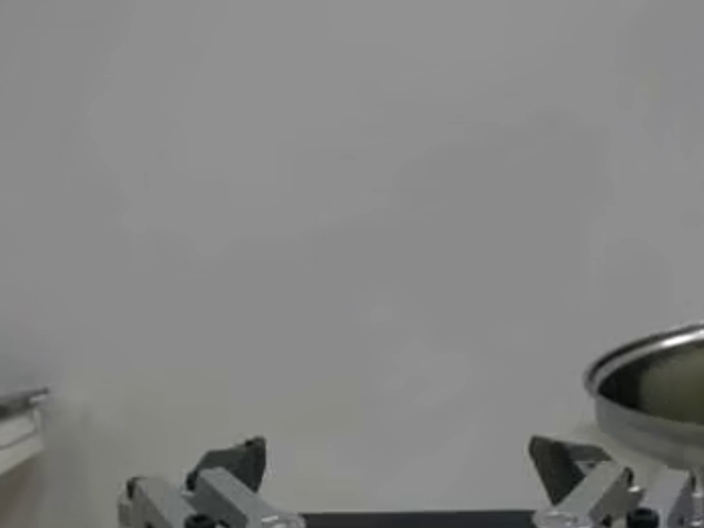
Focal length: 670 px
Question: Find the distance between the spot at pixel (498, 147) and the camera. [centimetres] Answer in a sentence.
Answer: Relative to the camera, the spot at pixel (498, 147) sits at a depth of 64.0 centimetres.

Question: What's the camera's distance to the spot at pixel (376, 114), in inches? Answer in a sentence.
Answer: Relative to the camera, the spot at pixel (376, 114) sits at a depth of 25.5 inches.

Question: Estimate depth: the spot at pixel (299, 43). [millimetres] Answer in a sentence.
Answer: The spot at pixel (299, 43) lies at roughly 650 millimetres from the camera.

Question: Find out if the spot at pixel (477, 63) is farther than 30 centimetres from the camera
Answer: Yes

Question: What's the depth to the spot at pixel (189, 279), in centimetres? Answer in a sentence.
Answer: From the viewpoint of this photo, the spot at pixel (189, 279) is 66.3 centimetres away.

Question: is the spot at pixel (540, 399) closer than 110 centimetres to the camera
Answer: Yes

